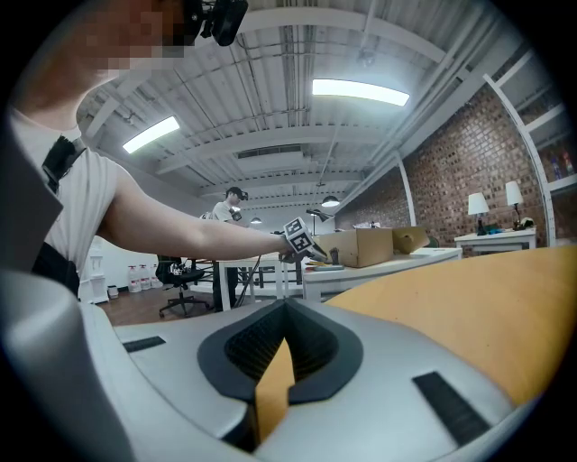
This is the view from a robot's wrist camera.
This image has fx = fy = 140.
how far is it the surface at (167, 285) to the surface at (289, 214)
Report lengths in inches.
157.4 in
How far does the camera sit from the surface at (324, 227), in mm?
4526 mm
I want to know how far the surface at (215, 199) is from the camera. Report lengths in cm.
454.2 cm
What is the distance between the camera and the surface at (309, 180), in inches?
146.1 in
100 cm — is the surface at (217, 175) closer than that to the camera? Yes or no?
No
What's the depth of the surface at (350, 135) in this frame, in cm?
202.5 cm
